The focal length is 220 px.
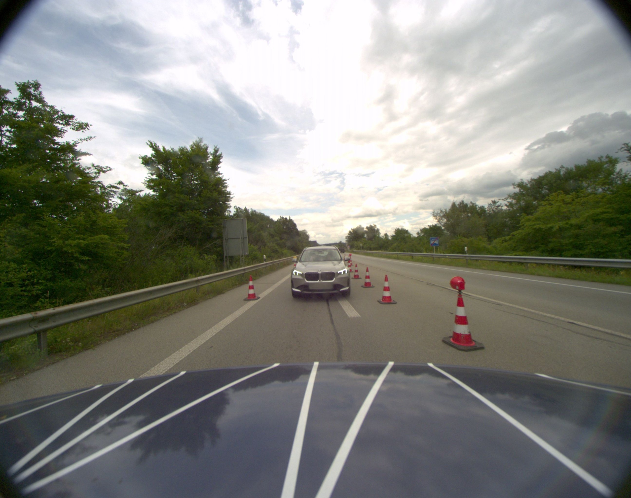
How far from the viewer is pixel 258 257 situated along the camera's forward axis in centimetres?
1996

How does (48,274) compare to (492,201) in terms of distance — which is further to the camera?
(492,201)

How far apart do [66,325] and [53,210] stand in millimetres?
5127

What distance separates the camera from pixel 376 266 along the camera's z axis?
1844cm

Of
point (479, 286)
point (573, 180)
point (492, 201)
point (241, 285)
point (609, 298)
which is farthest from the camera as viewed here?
point (492, 201)

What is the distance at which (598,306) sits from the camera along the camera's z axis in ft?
18.0

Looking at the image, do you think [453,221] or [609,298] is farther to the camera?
[453,221]

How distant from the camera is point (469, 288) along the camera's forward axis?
826cm

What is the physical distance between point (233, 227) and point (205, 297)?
7.43m

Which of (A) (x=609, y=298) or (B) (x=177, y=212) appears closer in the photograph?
(A) (x=609, y=298)

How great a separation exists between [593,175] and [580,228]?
17.9 ft

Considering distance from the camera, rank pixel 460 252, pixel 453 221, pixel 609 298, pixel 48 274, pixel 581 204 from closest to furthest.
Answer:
pixel 48 274 < pixel 609 298 < pixel 581 204 < pixel 460 252 < pixel 453 221

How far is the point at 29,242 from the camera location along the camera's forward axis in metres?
6.08

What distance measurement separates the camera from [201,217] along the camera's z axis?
1337 cm

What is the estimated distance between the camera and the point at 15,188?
518 centimetres

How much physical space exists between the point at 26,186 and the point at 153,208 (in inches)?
312

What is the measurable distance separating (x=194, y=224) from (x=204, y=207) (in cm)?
127

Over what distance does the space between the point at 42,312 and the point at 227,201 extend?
1073cm

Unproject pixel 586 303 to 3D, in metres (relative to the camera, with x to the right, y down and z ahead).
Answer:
(7.00, 1.35, 5.75)

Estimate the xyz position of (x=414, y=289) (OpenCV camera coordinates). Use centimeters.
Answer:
(367, 145, 832)

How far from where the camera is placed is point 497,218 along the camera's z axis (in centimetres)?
5949

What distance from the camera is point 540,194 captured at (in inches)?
2267

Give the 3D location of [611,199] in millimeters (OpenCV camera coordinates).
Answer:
(16879, -2997, 12694)
